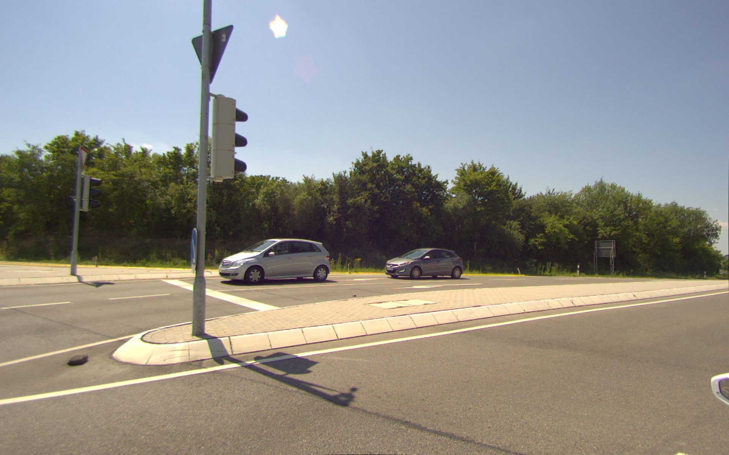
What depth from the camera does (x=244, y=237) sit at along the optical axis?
32125 millimetres

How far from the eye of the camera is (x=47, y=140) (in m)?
30.7

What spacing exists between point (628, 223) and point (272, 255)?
5327cm

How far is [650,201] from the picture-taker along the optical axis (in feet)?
186

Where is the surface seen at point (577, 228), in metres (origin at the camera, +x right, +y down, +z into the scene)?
(24.58, -0.15, 43.74)

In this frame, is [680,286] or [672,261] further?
[672,261]

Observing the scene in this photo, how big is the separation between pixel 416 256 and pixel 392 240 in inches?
720

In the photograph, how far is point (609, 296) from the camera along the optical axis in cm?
1032

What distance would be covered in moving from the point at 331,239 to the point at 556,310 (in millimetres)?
27239

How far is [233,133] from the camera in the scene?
544 cm

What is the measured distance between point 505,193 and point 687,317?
31.5m

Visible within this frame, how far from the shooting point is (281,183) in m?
36.3

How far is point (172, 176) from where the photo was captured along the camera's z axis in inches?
1224

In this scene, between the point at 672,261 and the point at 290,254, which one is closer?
the point at 290,254

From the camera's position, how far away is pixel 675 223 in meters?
62.3

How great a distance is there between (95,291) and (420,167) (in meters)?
32.0

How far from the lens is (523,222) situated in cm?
4214

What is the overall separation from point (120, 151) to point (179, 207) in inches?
363

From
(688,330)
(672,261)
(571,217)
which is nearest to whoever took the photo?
(688,330)

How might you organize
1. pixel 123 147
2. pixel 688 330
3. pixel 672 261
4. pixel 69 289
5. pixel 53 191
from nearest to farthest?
pixel 688 330 < pixel 69 289 < pixel 53 191 < pixel 123 147 < pixel 672 261

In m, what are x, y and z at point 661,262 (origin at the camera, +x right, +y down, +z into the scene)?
(45.28, 4.71, 57.44)

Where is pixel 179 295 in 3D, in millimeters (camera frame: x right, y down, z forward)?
(-4760, 1582, 9494)

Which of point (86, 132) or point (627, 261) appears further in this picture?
point (627, 261)
